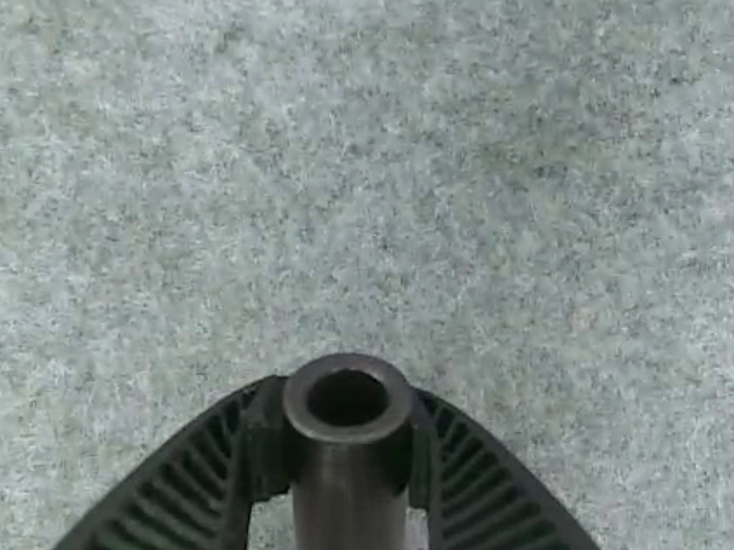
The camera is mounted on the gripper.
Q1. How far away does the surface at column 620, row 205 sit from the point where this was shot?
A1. approximately 25.9 cm

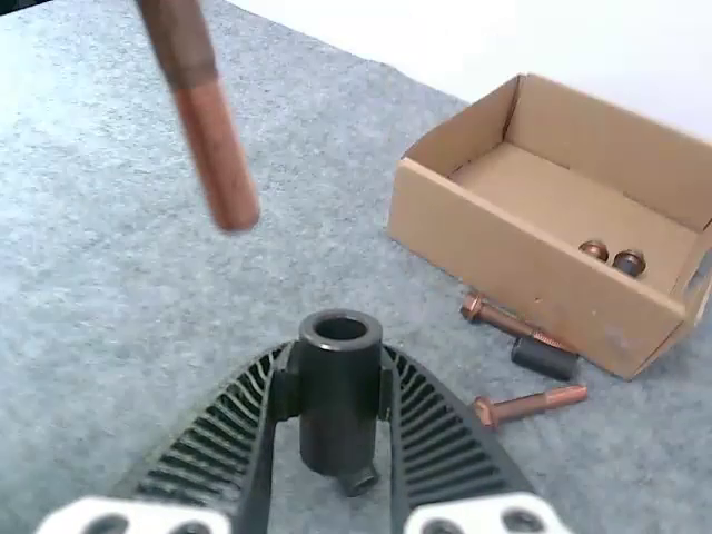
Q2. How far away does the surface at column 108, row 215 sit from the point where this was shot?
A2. approximately 36.3 cm

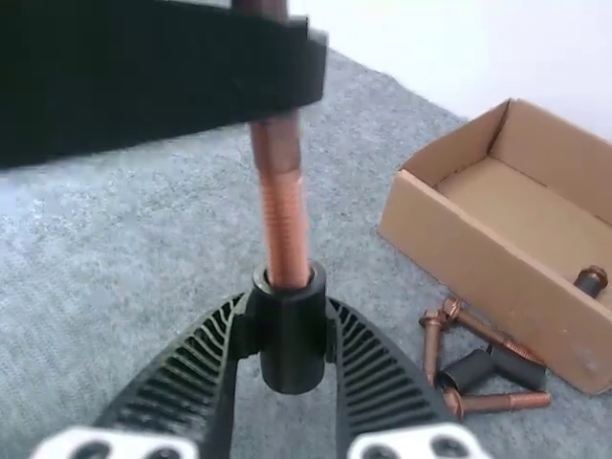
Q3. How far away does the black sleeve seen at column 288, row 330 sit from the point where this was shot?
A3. approximately 11.9 cm

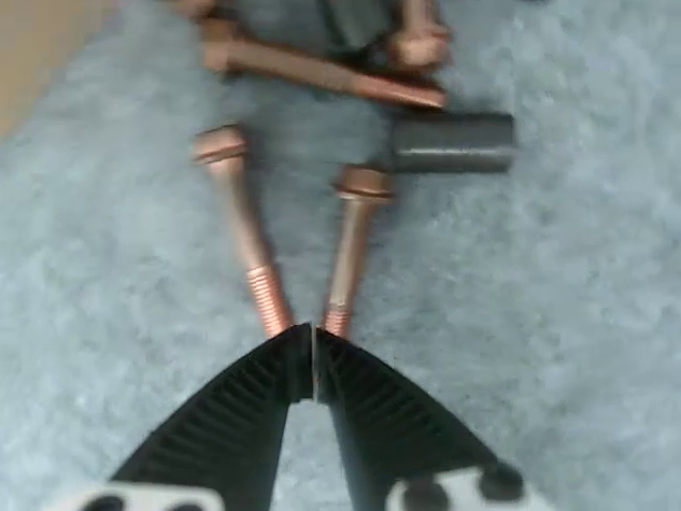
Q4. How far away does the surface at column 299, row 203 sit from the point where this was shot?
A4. approximately 16.5 cm

